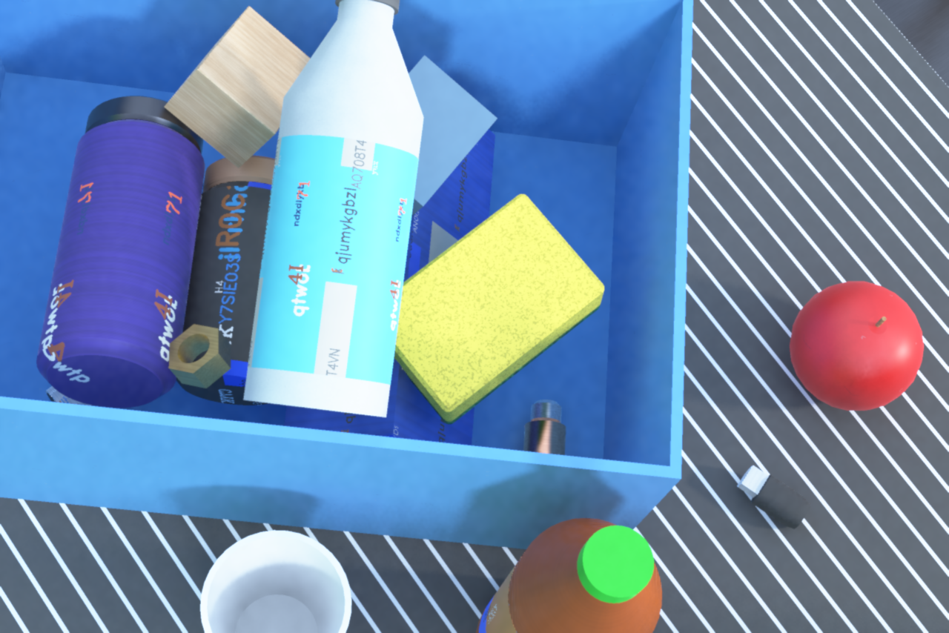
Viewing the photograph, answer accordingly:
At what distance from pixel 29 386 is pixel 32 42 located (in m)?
0.198

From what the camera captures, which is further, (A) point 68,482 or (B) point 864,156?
(B) point 864,156

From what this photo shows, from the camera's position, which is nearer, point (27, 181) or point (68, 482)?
point (68, 482)

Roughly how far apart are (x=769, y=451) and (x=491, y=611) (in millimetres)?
212

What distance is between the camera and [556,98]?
0.900 meters

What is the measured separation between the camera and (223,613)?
778 millimetres

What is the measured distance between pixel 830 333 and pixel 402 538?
26.2cm

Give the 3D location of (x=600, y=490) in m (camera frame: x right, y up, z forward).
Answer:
(0.060, -0.082, 0.731)

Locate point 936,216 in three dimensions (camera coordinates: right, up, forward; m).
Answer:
(0.287, 0.062, 0.963)

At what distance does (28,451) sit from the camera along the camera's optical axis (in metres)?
0.742

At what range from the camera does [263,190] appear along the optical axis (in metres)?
0.798

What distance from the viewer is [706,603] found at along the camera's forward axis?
2.815 feet

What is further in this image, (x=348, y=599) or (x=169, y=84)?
(x=169, y=84)

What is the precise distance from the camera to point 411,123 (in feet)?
2.324

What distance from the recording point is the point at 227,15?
842 mm

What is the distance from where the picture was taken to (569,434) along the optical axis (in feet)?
2.888

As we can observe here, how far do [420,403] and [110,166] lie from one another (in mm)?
195
